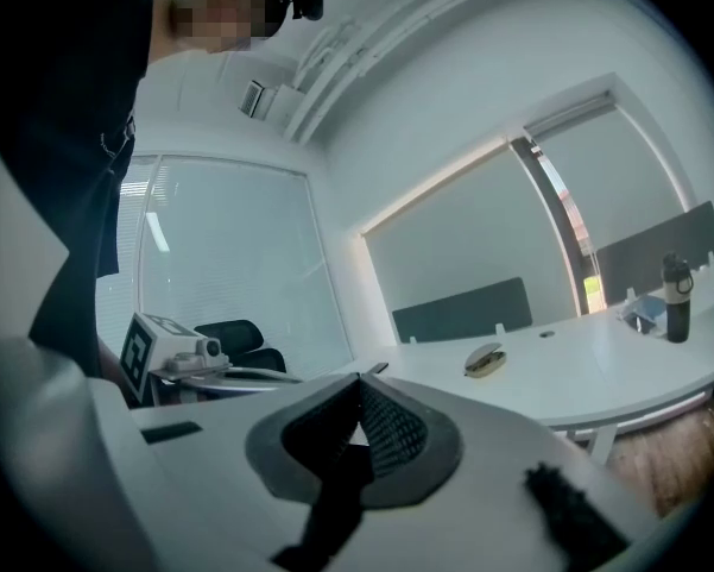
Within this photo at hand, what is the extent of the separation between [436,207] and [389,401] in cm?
125.4

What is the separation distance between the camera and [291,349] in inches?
40.23

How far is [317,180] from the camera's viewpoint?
60.17 inches

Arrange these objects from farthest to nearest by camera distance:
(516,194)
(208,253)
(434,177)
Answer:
(434,177) → (208,253) → (516,194)

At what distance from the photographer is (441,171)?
0.975 metres

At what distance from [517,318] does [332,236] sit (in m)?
1.362

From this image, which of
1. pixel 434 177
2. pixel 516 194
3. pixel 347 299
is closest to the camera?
pixel 516 194

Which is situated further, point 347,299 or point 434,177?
point 347,299

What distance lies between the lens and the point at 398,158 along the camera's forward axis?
1090 millimetres

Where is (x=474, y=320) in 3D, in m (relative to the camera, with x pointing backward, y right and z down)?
(-0.823, 0.608, 0.181)

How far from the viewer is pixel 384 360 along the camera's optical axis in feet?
3.327

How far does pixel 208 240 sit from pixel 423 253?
54.06 inches

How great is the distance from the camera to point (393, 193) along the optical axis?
1160 mm

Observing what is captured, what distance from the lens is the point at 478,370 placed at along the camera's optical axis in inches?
19.52

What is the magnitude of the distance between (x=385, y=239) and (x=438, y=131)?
860mm

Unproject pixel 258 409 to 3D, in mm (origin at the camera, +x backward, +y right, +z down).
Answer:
(-61, -41, 52)

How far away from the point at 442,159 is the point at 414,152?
8.89 inches

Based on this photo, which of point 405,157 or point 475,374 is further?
point 405,157

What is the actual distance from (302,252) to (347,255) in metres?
0.391

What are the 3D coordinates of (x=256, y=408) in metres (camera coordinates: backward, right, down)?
(-0.062, -0.043, 0.052)

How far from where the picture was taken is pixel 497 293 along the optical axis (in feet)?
2.377

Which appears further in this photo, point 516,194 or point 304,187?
point 304,187

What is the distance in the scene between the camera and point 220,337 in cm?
71.8
